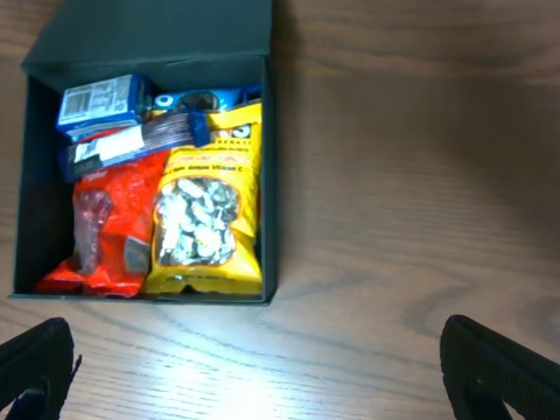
Question: On a slide of this picture viewed from its printed side, which way from the yellow packet at (203, 260) is the lid, left or right?
Answer: left

Question: To help a person at the camera spot the yellow packet at (203, 260), should I tell them it's left or right of the lid?
Answer: right

Question: Pushing the blue packet at (107, 104) leftward: does that bring it nearer the image centre?
Answer: no

Question: Relative to the blue packet at (107, 104), is a rightward gripper move in the camera view a move away from or toward it?
Answer: away from

